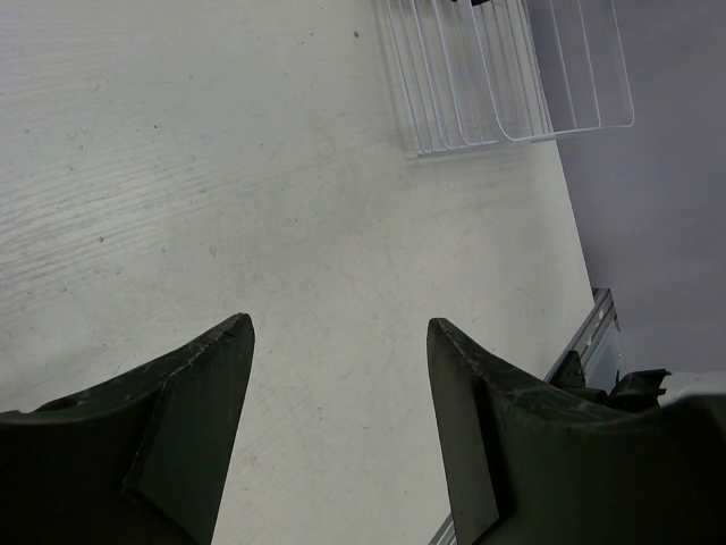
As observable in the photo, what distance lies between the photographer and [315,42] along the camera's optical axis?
379mm

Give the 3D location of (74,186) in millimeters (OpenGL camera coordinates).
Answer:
(-160, 51, -251)

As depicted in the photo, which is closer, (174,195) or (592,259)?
(174,195)

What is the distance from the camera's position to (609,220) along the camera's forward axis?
755 millimetres

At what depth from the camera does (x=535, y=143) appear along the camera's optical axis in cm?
65.5

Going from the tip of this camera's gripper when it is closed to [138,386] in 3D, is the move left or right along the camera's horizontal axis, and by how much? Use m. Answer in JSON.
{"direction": "left", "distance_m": 0.037}

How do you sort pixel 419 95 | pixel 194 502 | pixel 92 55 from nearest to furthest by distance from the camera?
pixel 194 502, pixel 92 55, pixel 419 95

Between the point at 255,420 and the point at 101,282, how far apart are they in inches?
5.56

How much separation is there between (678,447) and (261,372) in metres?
0.31

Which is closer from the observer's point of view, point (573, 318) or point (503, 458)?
point (503, 458)

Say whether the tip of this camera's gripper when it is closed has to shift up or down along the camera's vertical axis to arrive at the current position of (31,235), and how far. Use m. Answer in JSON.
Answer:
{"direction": "up", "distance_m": 0.039}

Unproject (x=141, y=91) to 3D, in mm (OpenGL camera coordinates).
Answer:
(-135, 117, -279)

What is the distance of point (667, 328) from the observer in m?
0.78

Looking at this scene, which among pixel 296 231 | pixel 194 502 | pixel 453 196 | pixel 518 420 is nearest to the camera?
pixel 518 420

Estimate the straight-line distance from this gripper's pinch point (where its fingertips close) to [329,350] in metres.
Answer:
0.23

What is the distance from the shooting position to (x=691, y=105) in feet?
2.02

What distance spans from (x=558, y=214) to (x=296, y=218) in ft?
1.65

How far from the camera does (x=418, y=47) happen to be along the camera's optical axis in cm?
47.4

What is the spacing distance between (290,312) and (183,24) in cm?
21.5

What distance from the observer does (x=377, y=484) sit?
15.70 inches

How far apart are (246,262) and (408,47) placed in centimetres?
30.1

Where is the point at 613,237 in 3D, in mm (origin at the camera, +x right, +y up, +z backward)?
(447, 67, -764)

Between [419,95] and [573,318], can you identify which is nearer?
[419,95]

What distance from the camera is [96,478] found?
0.06m

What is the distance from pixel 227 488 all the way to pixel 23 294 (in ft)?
0.58

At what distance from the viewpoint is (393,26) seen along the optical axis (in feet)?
1.47

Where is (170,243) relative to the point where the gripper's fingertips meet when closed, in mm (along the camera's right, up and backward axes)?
(-113, 38, -137)
